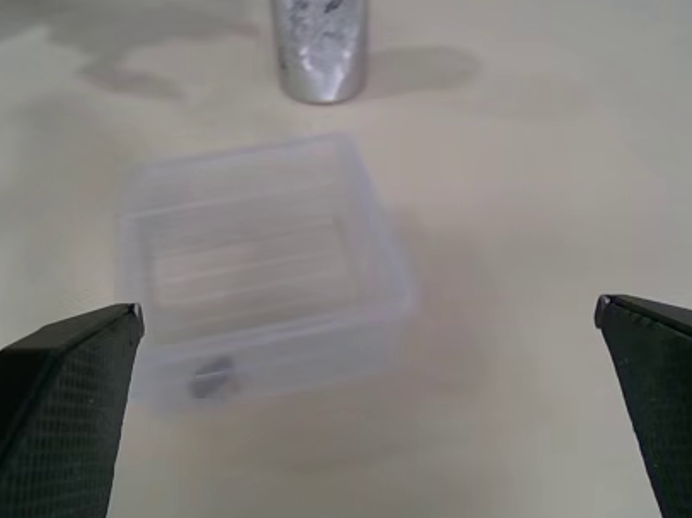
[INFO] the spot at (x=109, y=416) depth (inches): 3
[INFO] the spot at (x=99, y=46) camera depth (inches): 17
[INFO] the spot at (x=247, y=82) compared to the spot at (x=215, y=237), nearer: spot at (x=215, y=237)
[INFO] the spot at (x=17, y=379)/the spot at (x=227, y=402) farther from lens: spot at (x=227, y=402)
